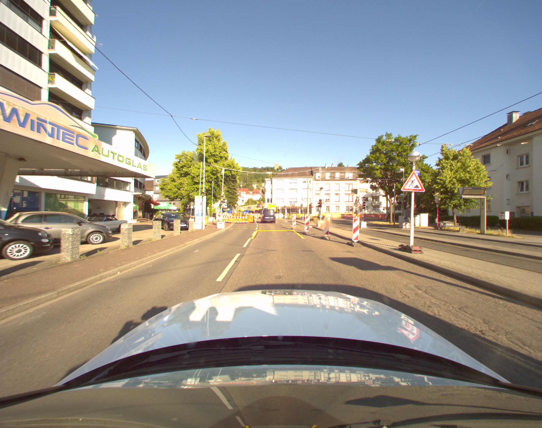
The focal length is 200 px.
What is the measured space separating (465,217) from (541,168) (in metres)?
7.45

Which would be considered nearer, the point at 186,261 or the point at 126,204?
the point at 186,261

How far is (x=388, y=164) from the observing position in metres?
25.3

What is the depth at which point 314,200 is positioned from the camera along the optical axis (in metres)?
61.8

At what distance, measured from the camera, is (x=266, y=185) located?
214 ft

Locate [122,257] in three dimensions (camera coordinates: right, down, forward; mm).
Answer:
(-5162, 1495, 6869)

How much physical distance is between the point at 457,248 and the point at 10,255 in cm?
1617

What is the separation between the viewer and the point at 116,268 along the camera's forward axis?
18.3 feet

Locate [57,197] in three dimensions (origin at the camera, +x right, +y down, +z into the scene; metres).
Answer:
(-17.86, -1.24, 16.64)

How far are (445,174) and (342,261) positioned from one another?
53.8 feet

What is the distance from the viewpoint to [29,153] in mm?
8658

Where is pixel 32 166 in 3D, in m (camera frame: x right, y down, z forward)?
(-13.16, -2.50, 11.00)

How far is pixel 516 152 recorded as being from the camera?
76.0 feet

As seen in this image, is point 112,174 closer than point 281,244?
No

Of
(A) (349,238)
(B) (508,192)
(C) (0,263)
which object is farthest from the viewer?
(B) (508,192)

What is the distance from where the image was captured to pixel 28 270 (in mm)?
5263

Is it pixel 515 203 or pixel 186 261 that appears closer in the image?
pixel 186 261

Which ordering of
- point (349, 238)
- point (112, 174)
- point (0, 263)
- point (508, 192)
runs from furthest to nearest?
1. point (508, 192)
2. point (112, 174)
3. point (349, 238)
4. point (0, 263)

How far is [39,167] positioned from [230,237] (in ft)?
37.4

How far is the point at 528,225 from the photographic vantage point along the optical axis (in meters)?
18.4

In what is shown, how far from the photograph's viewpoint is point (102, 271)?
522 centimetres

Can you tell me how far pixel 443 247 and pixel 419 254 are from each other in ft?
12.0

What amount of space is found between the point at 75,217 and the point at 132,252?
3802mm
